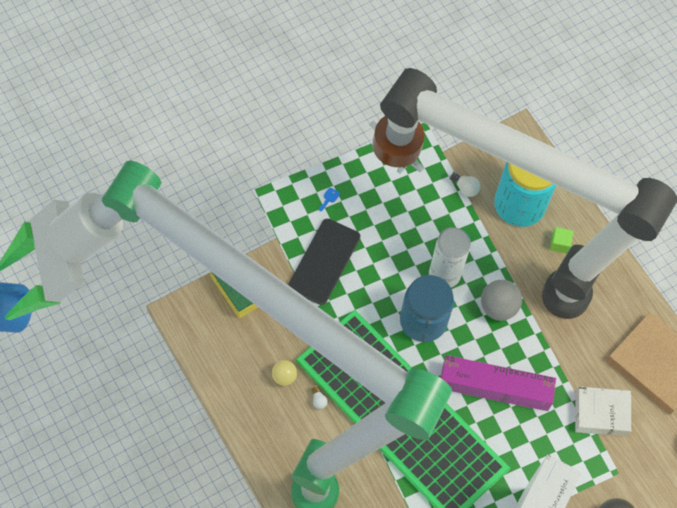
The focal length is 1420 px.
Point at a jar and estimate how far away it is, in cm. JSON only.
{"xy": [522, 196], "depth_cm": 230.5}
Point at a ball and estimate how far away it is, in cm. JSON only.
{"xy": [501, 300], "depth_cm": 228.5}
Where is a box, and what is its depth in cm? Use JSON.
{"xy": [603, 411], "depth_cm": 225.3}
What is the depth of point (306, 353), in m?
2.29
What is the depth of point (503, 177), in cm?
232.3
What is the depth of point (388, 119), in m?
2.17
